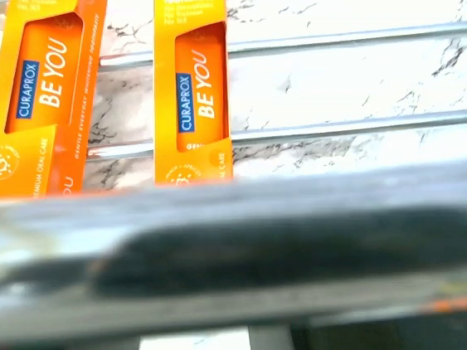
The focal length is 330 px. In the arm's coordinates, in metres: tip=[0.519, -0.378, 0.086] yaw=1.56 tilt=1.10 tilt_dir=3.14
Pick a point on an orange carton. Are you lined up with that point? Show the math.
Orange carton: at (36, 131)
Going straight down, the gripper lands at: (199, 233)
Error right in the image ~ -0.074 m
Error up in the image ~ 0.043 m
Image right, in the arm's axes = (cos(yaw), sin(yaw)) = (cos(1.56), sin(1.56)) = (0.011, 1.000)
Image up, in the arm's axes = (-sin(yaw), cos(yaw)) = (-1.000, 0.011)
Move = error right * image right + error up * image up = -0.074 * (0.011, 1.000) + 0.043 * (-1.000, 0.011) = (-0.044, -0.074) m
Target = tip + move = (0.519, -0.378) + (-0.044, -0.074) = (0.475, -0.452) m
Length of the move = sqrt((-0.044)**2 + (-0.074)**2) = 0.086 m
Lined up (within 0.02 m)? 0.086 >= 0.02, so no
